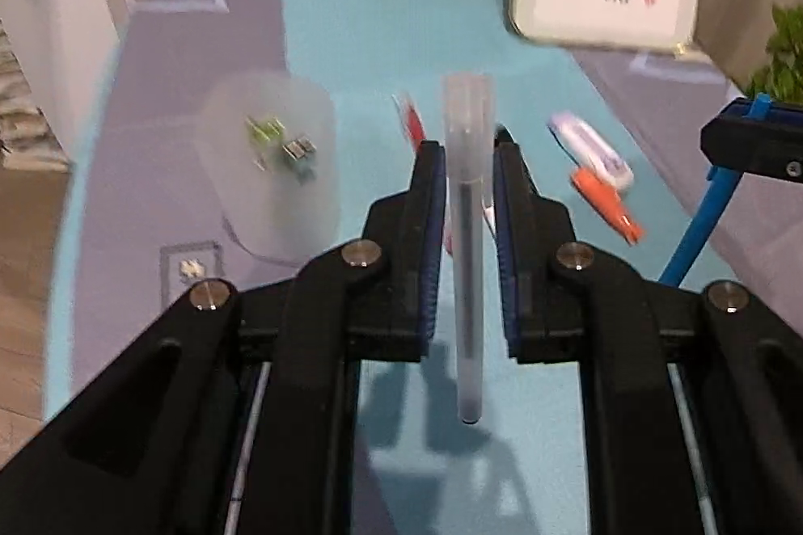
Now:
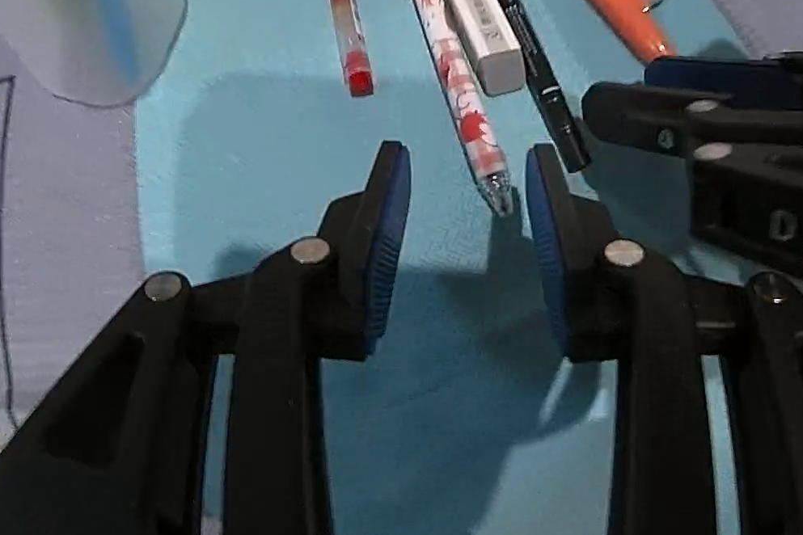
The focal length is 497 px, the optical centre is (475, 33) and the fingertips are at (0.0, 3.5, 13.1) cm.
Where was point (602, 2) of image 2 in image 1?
[592, 196]
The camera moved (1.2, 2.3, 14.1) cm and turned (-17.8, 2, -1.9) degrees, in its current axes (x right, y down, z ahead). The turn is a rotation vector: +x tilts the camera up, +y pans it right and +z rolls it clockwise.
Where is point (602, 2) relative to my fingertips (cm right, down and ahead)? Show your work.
Match in image 1: (592, 196)
Lens distortion: too large to triangulate
Depth ≈ 19.8 cm
Right of the camera ≈ 5.2 cm
Down from the camera ≈ -1.3 cm
Offset = (right, down, depth) - fingertips = (5.2, -1.3, 19.8) - (0.0, 3.5, 13.1) = (5.2, -4.8, 6.7) cm
Would closing now pinch that exact spot? no
